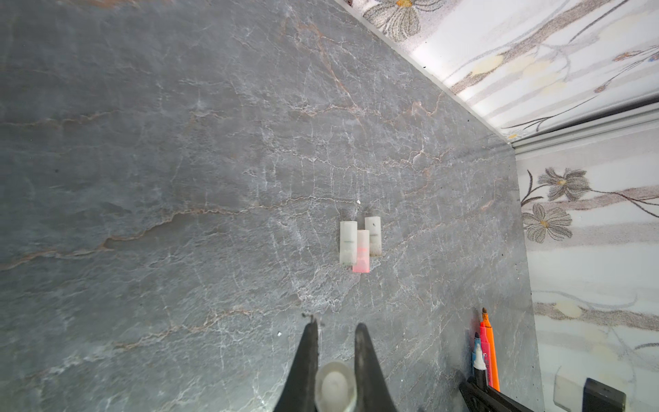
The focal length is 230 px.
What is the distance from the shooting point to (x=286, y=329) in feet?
0.544

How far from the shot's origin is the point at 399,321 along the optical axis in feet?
0.803

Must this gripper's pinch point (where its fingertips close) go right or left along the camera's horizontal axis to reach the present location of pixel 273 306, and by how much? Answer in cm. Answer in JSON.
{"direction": "left", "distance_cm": 4.4}

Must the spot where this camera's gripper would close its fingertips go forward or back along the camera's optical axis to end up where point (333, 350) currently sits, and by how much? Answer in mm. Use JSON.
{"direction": "back", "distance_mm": 18}

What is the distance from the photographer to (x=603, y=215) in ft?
1.789

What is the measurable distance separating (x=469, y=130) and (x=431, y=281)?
289 mm

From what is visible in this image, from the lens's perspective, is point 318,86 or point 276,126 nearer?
point 276,126

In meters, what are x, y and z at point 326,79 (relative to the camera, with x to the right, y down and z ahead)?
(-0.010, -0.111, 0.220)

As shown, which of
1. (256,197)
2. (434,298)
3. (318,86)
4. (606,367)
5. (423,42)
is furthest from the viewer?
(606,367)

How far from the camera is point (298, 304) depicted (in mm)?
174

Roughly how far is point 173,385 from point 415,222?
0.255 metres

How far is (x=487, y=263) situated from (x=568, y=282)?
0.373m

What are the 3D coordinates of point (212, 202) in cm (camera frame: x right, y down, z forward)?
(-7.9, -0.1, 14.6)

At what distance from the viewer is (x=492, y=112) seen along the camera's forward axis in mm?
532

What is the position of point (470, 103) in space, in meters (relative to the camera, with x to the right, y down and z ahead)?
(0.285, -0.200, 0.492)

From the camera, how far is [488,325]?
0.359 m

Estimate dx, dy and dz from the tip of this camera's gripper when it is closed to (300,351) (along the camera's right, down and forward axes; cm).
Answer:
(-1.1, -0.6, -1.9)

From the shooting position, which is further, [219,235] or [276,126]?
[276,126]

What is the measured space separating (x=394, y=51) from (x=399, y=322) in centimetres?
30.9

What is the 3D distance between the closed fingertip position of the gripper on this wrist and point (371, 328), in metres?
0.143

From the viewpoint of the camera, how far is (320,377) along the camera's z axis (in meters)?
0.066

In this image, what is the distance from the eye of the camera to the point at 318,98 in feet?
0.693

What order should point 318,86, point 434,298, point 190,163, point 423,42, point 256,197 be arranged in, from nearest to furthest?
point 190,163, point 256,197, point 318,86, point 434,298, point 423,42

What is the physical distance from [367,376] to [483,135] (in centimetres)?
53.1

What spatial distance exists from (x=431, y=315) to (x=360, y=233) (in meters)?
0.158

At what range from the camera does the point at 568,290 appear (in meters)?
0.582

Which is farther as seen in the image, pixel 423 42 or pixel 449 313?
pixel 423 42
